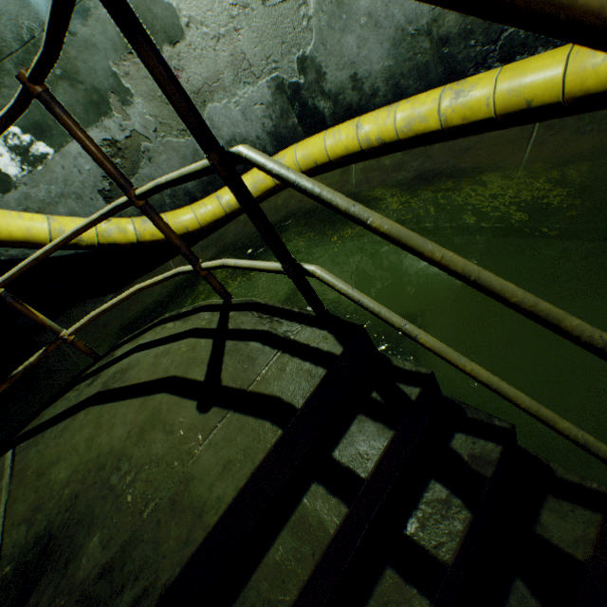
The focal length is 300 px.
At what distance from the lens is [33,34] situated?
342 cm

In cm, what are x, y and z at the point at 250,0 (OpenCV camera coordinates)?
(-58, -333, 333)

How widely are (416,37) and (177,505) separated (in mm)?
4169

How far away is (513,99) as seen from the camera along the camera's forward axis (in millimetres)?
2557

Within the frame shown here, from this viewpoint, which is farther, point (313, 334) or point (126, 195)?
point (126, 195)

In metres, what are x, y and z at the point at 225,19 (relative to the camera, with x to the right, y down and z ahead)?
(-0.90, -3.28, 3.50)

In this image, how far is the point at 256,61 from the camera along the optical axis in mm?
3744

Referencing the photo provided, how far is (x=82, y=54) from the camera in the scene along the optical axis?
3.65 metres

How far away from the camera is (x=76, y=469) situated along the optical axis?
4.70ft

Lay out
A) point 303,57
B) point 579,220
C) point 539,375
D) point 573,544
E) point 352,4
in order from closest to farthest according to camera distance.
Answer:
point 573,544 < point 539,375 < point 579,220 < point 352,4 < point 303,57

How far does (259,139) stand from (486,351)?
13.4 feet

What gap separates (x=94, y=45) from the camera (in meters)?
3.64

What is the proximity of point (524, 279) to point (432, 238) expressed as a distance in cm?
93

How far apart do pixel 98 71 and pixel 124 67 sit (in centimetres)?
32

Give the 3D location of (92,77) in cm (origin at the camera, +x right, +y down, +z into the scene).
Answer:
(-264, -283, 380)

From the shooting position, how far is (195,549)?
0.90m

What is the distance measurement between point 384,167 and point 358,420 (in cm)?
342

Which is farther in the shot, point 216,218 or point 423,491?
point 216,218

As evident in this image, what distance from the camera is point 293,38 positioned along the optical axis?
3.48 m

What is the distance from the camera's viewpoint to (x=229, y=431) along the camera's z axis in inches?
45.1

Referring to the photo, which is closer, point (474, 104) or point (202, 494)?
point (202, 494)

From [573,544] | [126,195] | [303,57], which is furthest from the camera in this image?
[303,57]

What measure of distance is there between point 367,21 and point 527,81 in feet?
5.64
